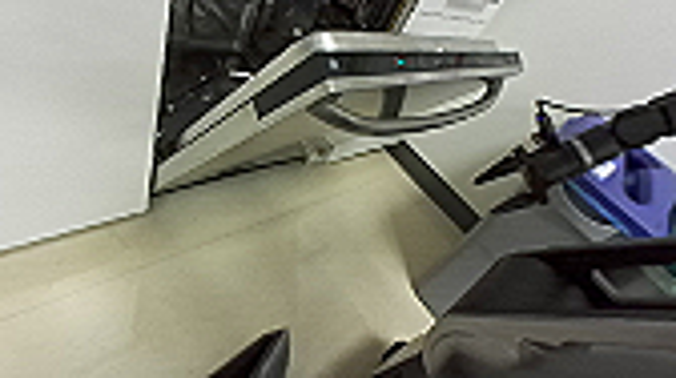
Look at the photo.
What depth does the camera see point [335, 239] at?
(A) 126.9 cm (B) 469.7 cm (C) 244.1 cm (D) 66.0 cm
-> A
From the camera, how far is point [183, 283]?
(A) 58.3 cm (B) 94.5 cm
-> B
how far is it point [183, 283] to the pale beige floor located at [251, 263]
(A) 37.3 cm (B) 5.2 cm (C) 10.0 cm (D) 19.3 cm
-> D
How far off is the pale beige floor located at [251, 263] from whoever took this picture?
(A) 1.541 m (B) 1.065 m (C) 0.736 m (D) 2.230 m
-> B
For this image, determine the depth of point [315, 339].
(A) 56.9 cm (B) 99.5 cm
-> B
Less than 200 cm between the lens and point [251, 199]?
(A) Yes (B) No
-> A
